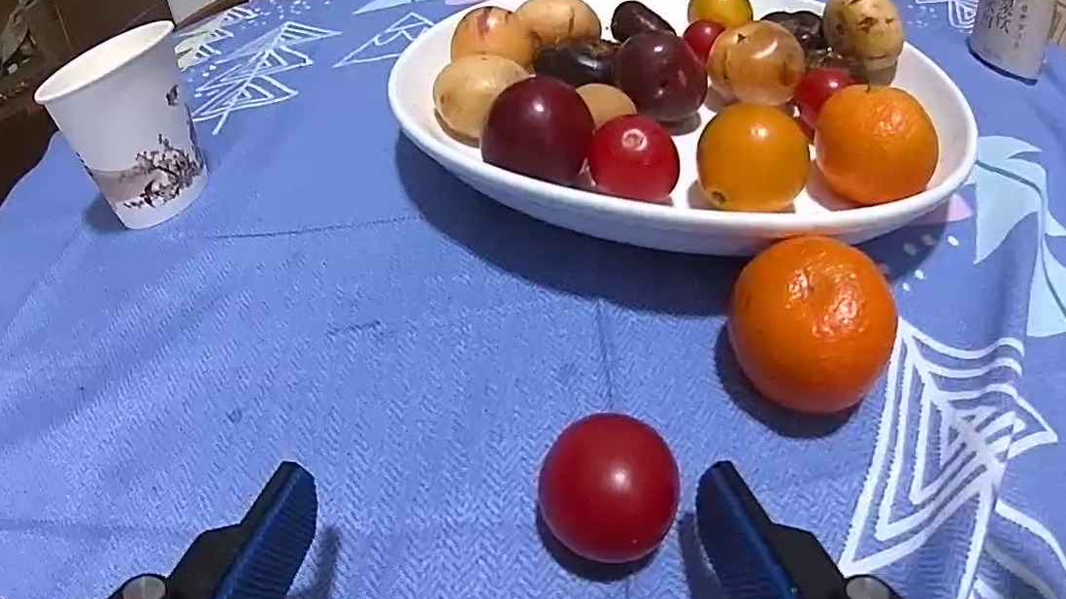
**Question:** To slide the paper cup away from the centre of the photo, which side of it should you push on, right or left?
**Answer:** right

**Question:** Suppose the paper cup gets packed so it sits right over the loose orange at pixel (813,323). In the photo, does the paper cup move left or right?
**Answer:** right

**Question:** If the picture were rotated 90 degrees clockwise, would the small red fruit at pixel (608,486) appear below or above the loose orange at pixel (813,323)?
**Answer:** above

**Question:** Would a camera move just long enough to touch the paper cup be too short to touch the small red fruit at pixel (608,486)?
**Answer:** no

